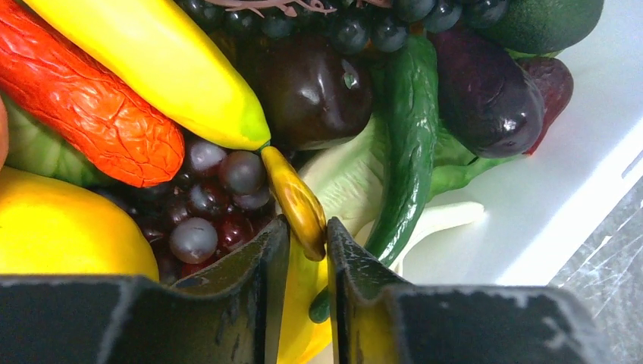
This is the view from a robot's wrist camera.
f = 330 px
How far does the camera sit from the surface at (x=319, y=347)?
17.1 centimetres

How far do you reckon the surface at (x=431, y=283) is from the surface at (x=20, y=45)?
20.4 centimetres

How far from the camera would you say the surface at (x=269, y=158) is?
14.3 centimetres

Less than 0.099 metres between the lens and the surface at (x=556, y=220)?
No

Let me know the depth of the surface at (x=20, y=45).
11.1 centimetres

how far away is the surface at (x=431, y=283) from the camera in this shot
17.8 centimetres

